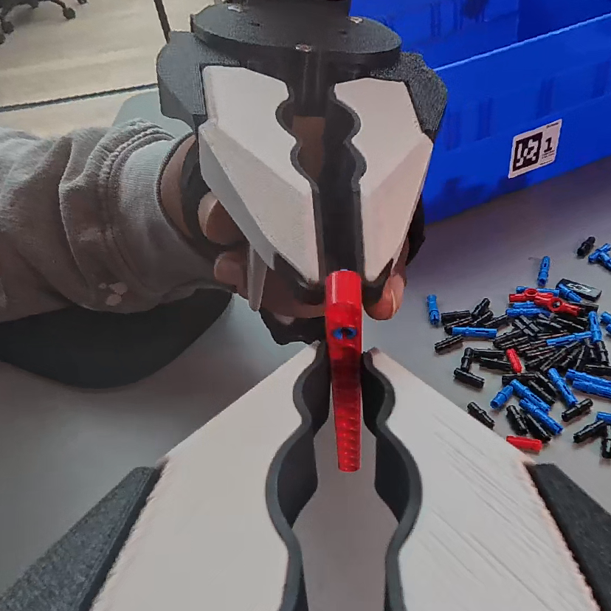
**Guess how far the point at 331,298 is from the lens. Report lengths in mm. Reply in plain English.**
From the viewpoint of this photo, the point at 331,298 is 125 mm away.

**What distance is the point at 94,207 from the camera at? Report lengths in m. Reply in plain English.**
From where the picture was taken, the point at 94,207 is about 0.321 m away.

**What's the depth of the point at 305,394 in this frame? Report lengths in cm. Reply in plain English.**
The distance between the lens and the point at 305,394 is 11.5 cm.

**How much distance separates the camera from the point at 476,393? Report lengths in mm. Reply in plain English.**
From where the picture was taken, the point at 476,393 is about 291 mm away.

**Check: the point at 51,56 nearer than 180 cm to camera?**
nope

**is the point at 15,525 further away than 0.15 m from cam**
yep

